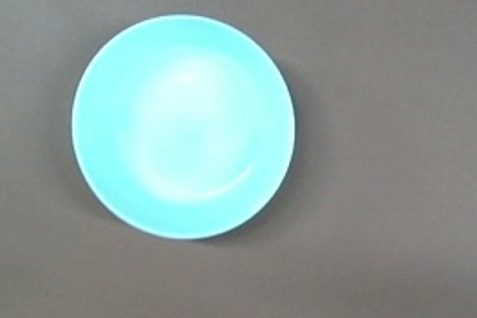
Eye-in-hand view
Does the blue bowl at 185,127 surpass 25 cm in width? Return a boolean.
Answer:
false
